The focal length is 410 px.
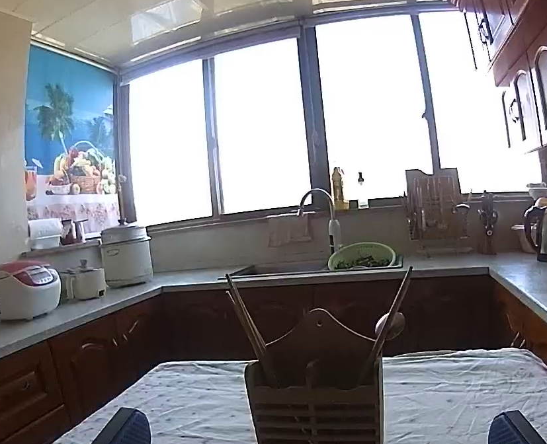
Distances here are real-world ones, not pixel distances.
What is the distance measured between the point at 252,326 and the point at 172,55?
261.7 centimetres

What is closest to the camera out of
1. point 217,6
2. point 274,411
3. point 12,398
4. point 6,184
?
point 274,411

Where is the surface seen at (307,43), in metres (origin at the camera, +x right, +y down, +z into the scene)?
(0.187, -1.130, 2.389)

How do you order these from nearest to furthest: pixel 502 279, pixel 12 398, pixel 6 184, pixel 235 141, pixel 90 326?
pixel 12 398 → pixel 502 279 → pixel 90 326 → pixel 6 184 → pixel 235 141

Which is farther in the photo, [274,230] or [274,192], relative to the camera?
[274,192]

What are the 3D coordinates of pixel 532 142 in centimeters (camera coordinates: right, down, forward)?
(109.0, -39.2, 148.5)

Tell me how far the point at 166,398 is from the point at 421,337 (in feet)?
3.765

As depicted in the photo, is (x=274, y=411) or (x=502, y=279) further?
(x=502, y=279)

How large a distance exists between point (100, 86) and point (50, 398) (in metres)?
2.131

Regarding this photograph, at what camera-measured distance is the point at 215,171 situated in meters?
2.584

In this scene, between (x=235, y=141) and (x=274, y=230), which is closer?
(x=274, y=230)

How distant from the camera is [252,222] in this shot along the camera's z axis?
2318mm

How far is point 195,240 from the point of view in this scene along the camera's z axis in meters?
2.450

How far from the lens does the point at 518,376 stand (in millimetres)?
555

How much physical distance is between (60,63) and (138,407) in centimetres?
231.7

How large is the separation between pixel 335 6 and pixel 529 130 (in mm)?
1421

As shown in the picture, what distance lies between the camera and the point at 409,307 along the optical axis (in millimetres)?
1512

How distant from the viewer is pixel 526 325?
0.927 metres

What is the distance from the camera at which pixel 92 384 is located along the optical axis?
52.25 inches

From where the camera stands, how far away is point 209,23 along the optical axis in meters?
2.437

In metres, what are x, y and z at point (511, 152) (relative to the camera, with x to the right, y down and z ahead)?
(1.204, -0.408, 1.833)

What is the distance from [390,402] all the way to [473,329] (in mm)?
1056

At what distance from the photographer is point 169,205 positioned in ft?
8.887
